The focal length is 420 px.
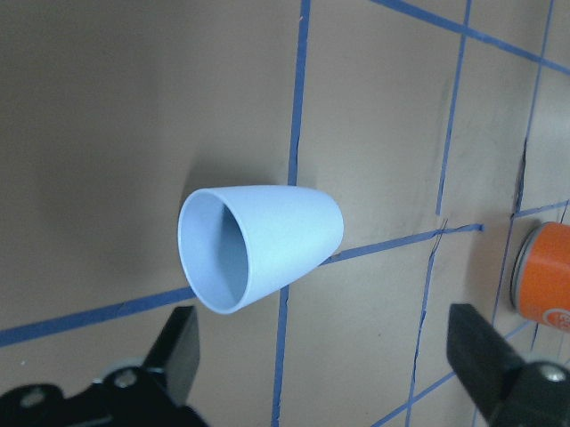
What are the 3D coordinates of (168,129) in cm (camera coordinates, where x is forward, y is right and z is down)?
(26.6, -7.9, -5.3)

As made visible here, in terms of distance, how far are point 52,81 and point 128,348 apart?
0.172 meters

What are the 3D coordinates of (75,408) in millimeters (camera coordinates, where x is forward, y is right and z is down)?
(97, -51, 46)

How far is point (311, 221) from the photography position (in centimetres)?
27.6

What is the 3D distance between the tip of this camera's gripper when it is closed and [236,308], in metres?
0.098

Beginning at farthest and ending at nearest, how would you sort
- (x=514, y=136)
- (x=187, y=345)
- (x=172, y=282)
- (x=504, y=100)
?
(x=514, y=136)
(x=504, y=100)
(x=172, y=282)
(x=187, y=345)

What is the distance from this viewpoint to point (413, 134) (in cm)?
44.4

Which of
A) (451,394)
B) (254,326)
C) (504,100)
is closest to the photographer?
(254,326)

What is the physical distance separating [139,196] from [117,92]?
0.064 m

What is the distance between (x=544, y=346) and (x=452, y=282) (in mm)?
549

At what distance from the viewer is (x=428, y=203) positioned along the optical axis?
493mm

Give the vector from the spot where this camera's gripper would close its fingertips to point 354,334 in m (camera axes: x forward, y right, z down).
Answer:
(0.290, 0.056, 0.094)

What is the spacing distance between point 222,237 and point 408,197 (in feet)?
0.816

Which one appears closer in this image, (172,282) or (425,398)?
(172,282)

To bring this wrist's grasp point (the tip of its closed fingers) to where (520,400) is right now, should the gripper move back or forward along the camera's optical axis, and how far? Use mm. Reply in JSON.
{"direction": "back", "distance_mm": 73}

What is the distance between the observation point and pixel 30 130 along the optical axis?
0.712ft

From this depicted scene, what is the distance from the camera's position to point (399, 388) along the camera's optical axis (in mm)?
543

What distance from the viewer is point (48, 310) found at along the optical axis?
240mm

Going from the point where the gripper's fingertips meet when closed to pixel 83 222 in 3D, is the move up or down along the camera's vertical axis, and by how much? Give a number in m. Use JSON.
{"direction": "up", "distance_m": 0.032}

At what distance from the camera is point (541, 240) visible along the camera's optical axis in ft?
2.297

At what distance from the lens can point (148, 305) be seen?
11.07 inches

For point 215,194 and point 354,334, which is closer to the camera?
point 215,194

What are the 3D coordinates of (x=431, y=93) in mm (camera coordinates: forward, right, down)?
(449, 150, -128)

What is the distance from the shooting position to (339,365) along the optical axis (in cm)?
44.4

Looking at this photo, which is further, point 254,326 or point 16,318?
point 254,326

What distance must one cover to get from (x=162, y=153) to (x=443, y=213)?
375mm

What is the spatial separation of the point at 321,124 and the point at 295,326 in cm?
18.4
